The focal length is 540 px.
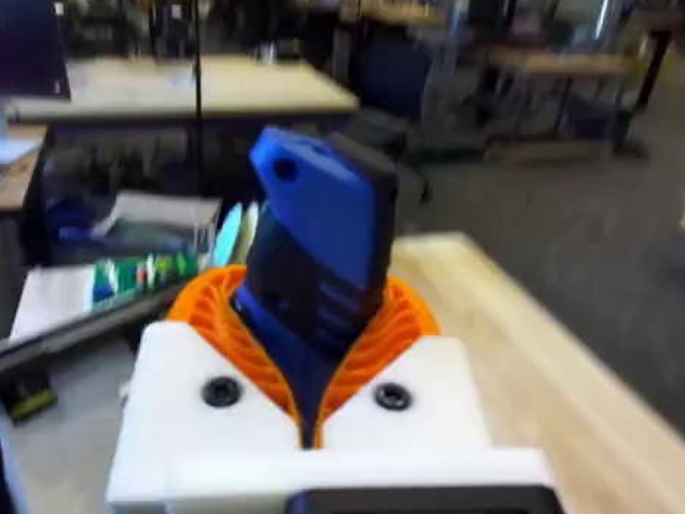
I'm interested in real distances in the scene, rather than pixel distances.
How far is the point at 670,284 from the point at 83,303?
118.99 inches

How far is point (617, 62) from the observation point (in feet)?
15.146

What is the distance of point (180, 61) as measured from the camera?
279.7 centimetres

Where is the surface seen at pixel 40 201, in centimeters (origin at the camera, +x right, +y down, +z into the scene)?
(-83.6, -15.3, 143.3)

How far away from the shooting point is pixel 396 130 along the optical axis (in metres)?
3.463

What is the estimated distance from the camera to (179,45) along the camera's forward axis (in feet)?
9.357

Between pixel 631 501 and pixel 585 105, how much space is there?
495.0 centimetres

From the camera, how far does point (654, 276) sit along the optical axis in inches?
118.11

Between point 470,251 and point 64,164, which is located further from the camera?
point 64,164

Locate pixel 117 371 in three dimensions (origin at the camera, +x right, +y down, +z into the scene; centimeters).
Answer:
(-11.2, 5.7, 26.1)

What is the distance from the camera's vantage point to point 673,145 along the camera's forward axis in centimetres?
518.4

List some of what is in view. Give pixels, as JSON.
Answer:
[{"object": "blue screwdriver", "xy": [316, 259]}]

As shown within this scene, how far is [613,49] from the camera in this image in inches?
190.90

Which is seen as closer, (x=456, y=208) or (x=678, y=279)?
(x=678, y=279)

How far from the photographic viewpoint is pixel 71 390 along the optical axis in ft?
0.819

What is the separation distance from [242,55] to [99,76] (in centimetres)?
106.8

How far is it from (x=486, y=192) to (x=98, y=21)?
266.8 cm
